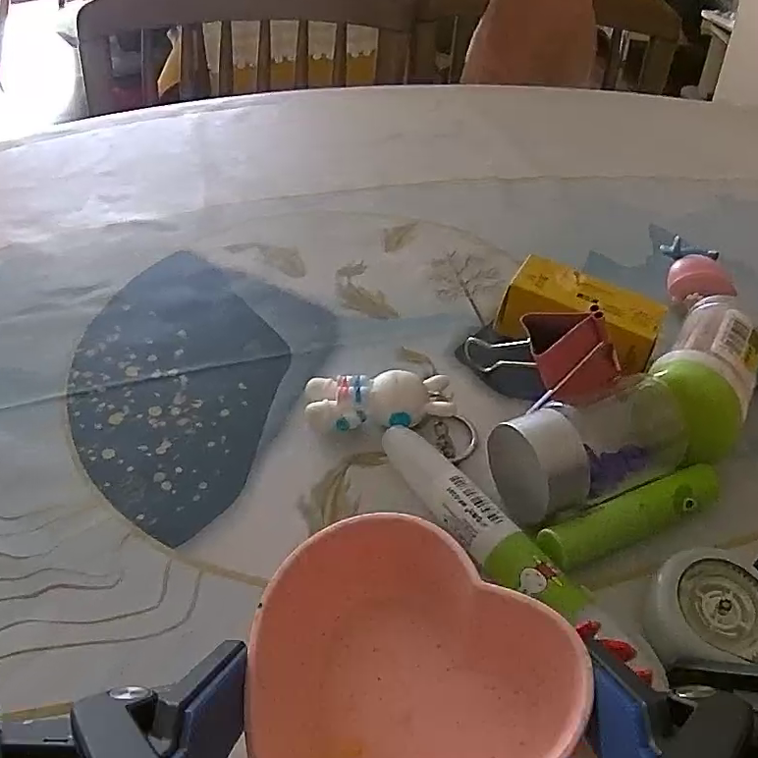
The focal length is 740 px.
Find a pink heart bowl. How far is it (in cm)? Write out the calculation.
Position in the image: (406, 691)
Opposite edges: (250, 663), (590, 673)
Apparent size = √((590 - 250)² + (673 - 663)²) = 340 px
Real size ≈ 6.5 cm
Depth = focal length × real size / apparent size = 740 × 6.5 / 340 = 14.1 cm
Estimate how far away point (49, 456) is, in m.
0.264
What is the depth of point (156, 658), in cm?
21.6
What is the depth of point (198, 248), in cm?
36.1
